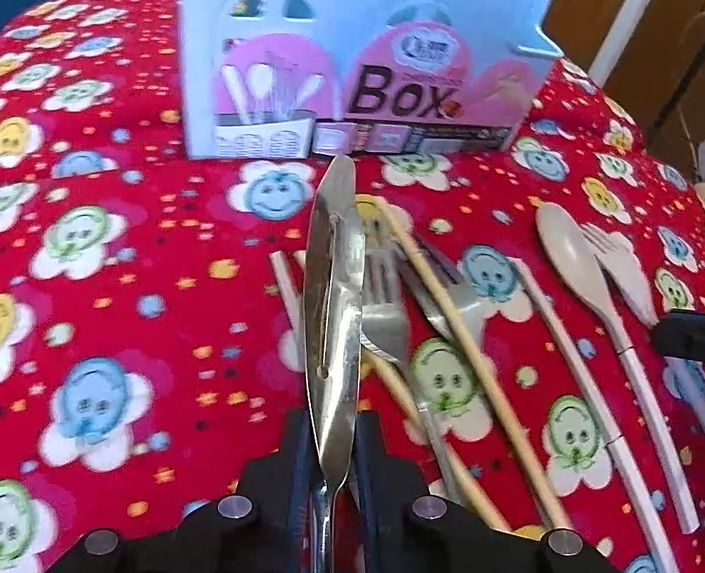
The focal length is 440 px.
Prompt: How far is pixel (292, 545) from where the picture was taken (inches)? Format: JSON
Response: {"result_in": 2.7}

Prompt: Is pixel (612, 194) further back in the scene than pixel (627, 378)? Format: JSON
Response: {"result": true}

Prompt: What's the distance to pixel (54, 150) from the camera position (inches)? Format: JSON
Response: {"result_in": 7.5}

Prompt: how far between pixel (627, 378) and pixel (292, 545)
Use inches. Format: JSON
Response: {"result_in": 6.4}

